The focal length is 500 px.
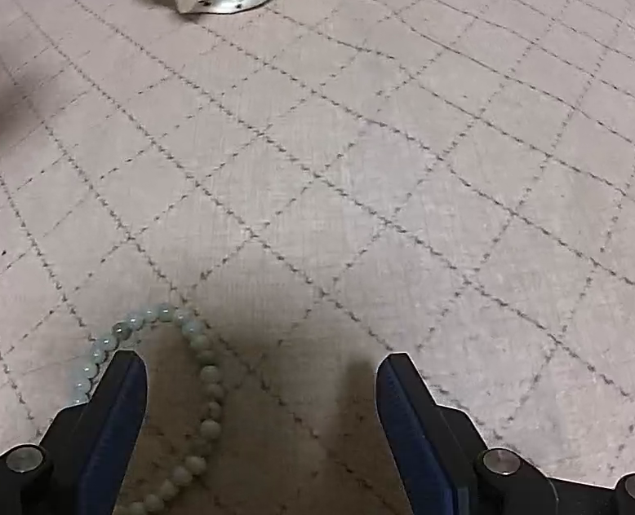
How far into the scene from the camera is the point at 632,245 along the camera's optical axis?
15.0 cm

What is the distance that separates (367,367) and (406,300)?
25mm

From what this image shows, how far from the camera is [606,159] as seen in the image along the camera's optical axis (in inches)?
6.76

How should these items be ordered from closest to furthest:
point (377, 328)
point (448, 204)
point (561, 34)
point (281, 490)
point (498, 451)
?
point (498, 451) → point (281, 490) → point (377, 328) → point (448, 204) → point (561, 34)

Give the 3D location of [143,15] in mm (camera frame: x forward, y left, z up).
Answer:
(257, 100, 143)

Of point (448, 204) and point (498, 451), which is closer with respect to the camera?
point (498, 451)

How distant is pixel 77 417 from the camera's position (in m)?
0.086

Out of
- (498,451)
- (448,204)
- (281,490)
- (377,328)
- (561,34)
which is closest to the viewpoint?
(498,451)

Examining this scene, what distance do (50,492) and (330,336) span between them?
0.095 m

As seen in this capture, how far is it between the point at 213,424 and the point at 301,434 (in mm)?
25

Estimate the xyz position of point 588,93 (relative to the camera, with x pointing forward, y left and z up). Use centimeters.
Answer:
(19.3, -12.5, 7.1)

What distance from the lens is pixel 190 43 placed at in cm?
23.7

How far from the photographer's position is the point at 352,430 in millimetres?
133

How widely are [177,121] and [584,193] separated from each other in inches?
6.64

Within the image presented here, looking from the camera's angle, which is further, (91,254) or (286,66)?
(286,66)

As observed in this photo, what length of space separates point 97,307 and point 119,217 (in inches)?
1.51

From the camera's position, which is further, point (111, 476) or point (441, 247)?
point (441, 247)

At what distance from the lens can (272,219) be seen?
0.570ft

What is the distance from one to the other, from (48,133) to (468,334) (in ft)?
0.671

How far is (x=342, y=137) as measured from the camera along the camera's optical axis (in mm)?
192

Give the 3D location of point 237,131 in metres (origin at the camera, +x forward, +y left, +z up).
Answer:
(0.198, 0.032, 0.052)

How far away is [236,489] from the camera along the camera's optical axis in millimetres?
127

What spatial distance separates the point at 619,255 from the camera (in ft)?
0.488
